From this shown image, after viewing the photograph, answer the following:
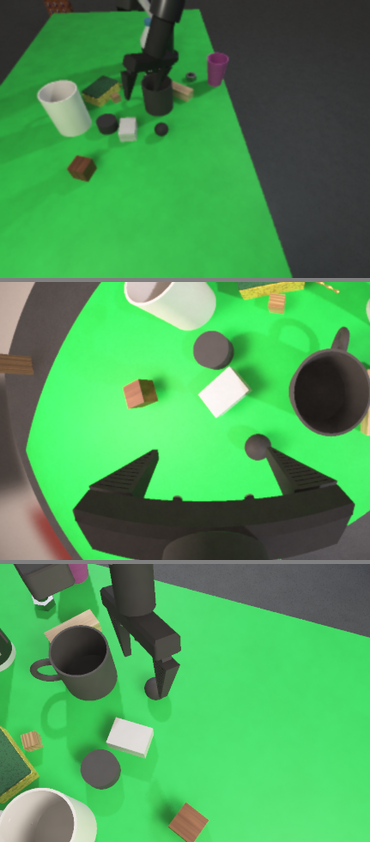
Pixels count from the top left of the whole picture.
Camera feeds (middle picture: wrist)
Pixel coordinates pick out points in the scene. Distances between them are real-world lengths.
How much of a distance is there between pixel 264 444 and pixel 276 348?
0.128 meters

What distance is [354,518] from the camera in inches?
8.03

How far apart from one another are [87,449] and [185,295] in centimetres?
42.4

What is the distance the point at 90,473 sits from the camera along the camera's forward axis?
0.475m

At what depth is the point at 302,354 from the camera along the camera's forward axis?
21.6cm

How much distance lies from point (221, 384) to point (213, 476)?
0.480 ft

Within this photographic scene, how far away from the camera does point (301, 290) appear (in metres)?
0.197

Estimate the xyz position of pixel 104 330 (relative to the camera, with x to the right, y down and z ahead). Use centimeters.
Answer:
(-18.5, -19.1, 38.4)

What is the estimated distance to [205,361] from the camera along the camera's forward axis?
9.96 inches

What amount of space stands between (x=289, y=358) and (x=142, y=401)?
22.3cm

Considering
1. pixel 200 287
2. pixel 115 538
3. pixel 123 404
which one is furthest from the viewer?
pixel 123 404

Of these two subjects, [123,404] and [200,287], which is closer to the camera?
[200,287]

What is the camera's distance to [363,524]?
734 mm

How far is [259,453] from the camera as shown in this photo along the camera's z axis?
231 mm

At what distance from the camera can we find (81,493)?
0.523 metres

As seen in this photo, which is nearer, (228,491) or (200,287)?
(200,287)

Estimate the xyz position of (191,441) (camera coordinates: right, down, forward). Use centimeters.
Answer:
(0.9, 3.3, 31.4)
